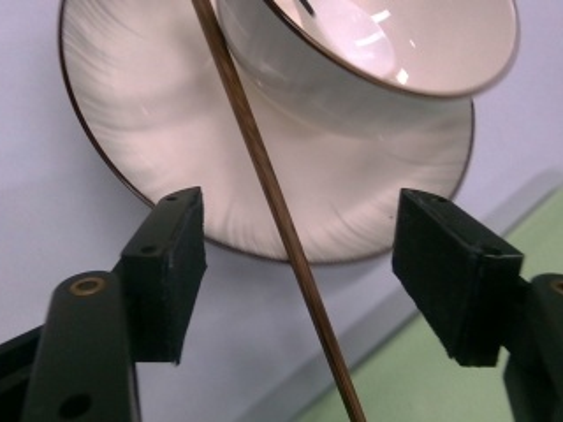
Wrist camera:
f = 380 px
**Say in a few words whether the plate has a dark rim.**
Yes, it does.

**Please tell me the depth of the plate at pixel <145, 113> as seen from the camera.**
about 155 mm

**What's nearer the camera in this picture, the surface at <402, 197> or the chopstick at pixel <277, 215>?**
the surface at <402, 197>

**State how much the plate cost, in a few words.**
Can't tell from the photo.

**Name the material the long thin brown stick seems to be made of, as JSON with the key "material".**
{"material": "wood"}

